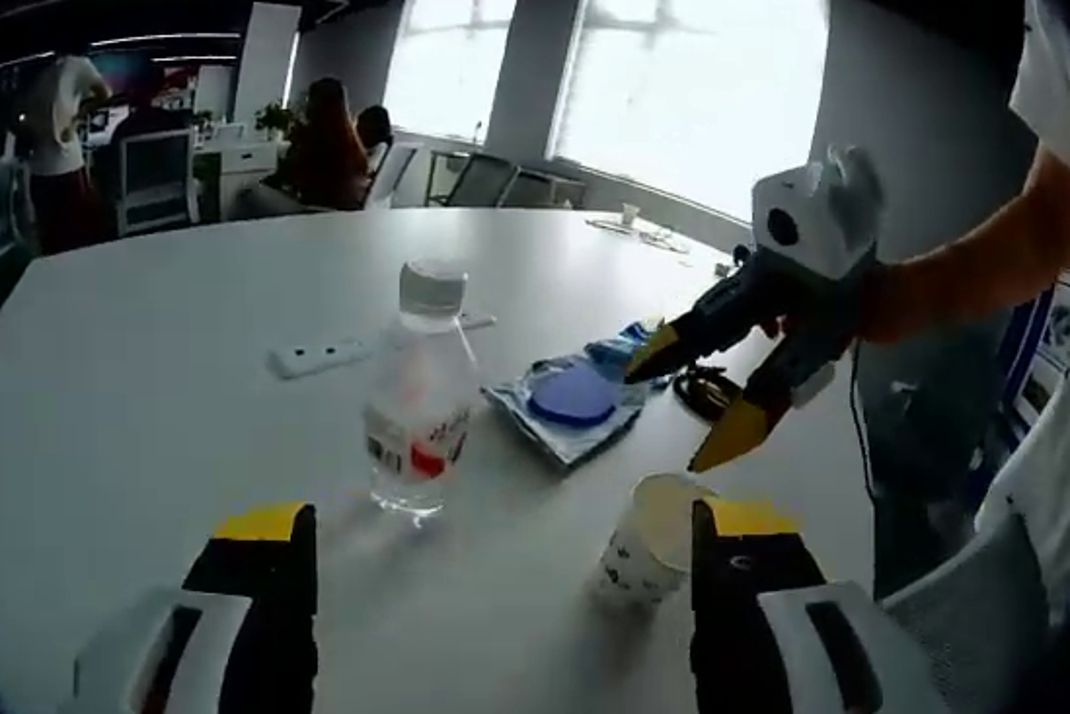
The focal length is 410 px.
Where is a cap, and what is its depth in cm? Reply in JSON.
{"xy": [429, 289], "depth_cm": 18.5}
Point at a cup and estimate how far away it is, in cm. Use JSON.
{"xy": [646, 562], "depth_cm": 18.3}
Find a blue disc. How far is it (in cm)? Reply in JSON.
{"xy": [573, 396], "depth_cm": 41.9}
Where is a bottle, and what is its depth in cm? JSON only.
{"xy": [425, 383], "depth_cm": 19.7}
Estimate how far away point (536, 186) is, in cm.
242.0
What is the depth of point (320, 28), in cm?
461.8
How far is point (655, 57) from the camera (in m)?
2.14
